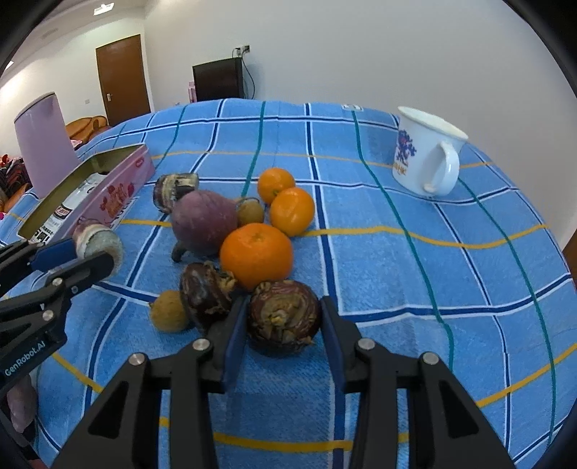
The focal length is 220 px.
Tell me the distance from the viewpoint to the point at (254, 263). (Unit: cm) 12.7
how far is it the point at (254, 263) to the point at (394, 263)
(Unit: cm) 10.5
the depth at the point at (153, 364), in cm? 6.5
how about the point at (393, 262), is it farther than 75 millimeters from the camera Yes.
